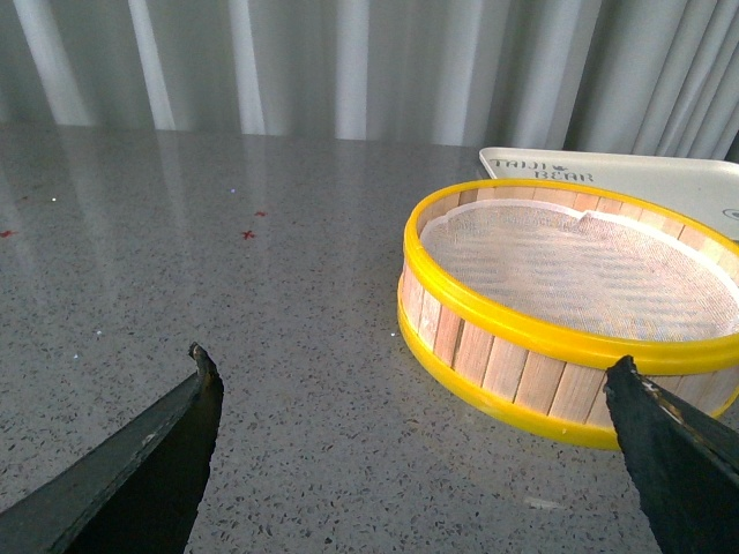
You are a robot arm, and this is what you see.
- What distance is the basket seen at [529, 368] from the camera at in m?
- 0.228 m
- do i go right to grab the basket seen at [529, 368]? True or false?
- true
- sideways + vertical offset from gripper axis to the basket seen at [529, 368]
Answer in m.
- right: 0.071 m, then down: 0.081 m
